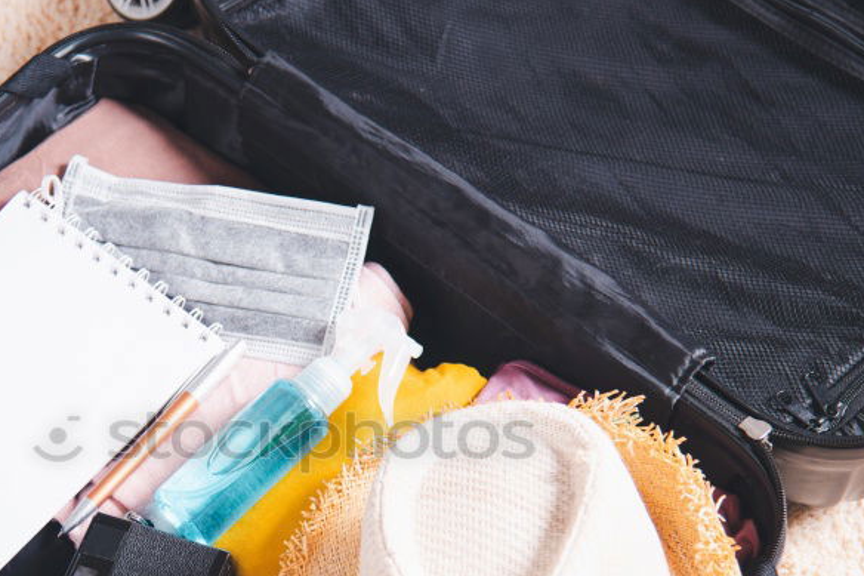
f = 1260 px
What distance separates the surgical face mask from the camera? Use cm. roughly 66.5 cm
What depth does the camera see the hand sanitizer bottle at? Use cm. roughly 61.2 cm
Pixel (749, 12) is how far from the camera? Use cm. roughly 71.1 cm
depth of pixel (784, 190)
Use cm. roughly 67.7 cm
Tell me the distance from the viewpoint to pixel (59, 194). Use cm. roughly 67.7 cm
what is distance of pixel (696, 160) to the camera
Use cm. roughly 68.8 cm
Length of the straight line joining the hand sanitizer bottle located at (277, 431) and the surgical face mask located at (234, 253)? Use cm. roughly 11.0 cm
